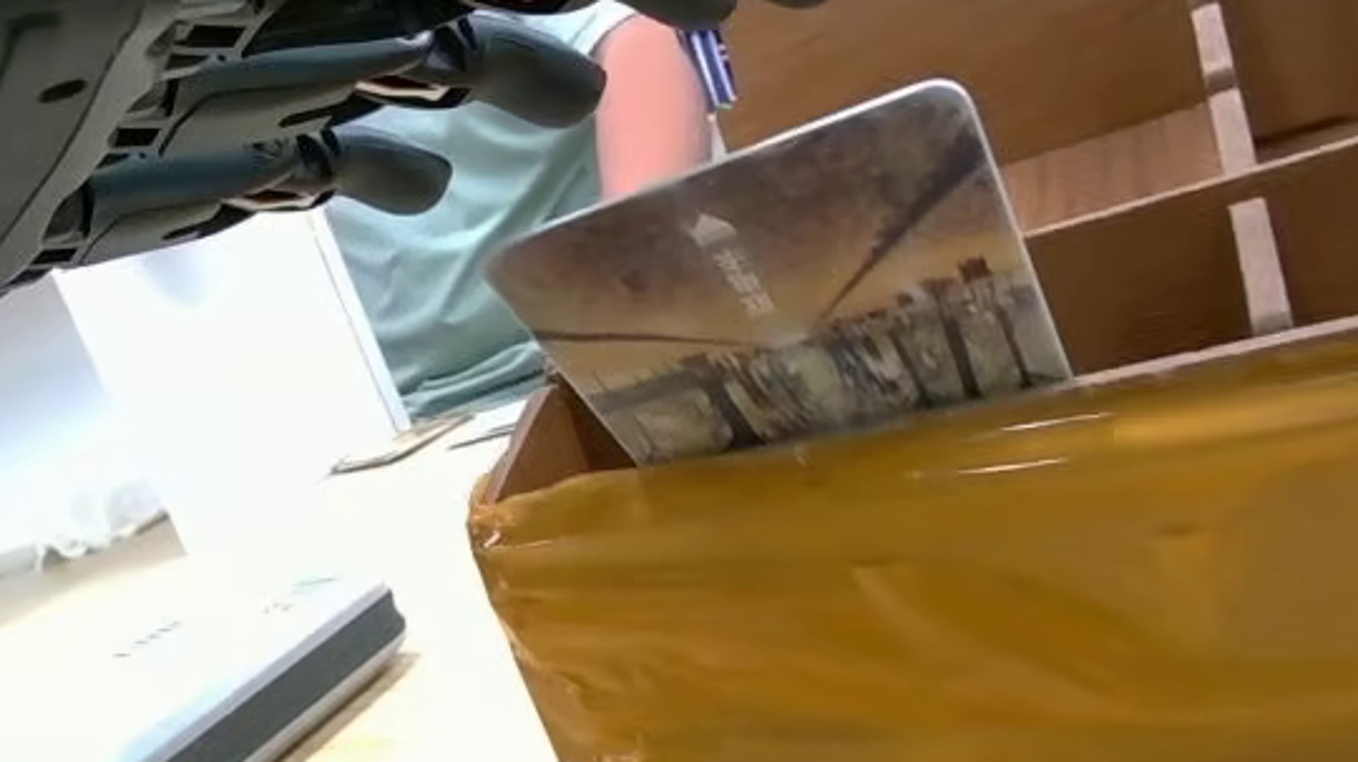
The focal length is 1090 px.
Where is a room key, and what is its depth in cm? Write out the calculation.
Pixel: (780, 270)
Opposite edges: (573, 386), (1014, 222)
Apparent size = √((1014 − 573)² + (386 − 222)²) = 471 px
Physical size ≈ 5.2 cm
Distance from the camera = focal length × physical size / apparent size = 1090 × 5.2 / 471 = 12.0 cm
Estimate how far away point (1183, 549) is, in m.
0.11
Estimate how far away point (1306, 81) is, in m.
0.19
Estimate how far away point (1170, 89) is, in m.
0.22
